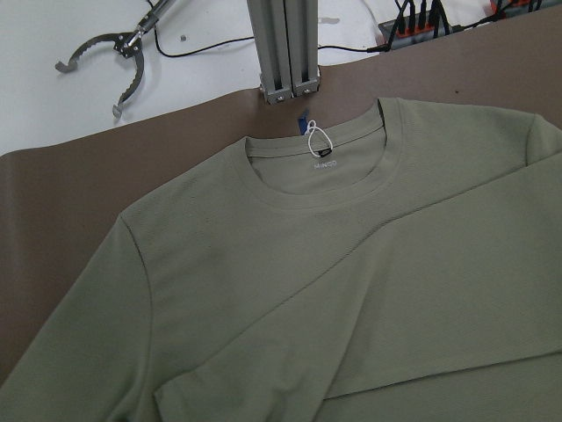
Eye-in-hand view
**Question:** Let me check the distance from the surface at column 85, row 332 to the surface at column 57, row 210.
A: 3.0 inches
B: 5.8 inches
**Answer:** B

**Question:** The surface at column 41, row 65 and the surface at column 196, row 379: which one is nearer to the camera?
A: the surface at column 41, row 65
B: the surface at column 196, row 379
**Answer:** B

**Question:** Let me know the depth of the surface at column 224, row 189.
A: 26.2 inches
B: 8.9 inches
C: 18.3 inches
D: 12.7 inches
**Answer:** C

**Question:** Is distance camera to the surface at column 240, row 402 smaller than 6 inches?
A: No
B: Yes
**Answer:** A

**Question:** Check: the surface at column 85, row 332 nearer than 30 inches to camera?
A: Yes
B: No
**Answer:** A

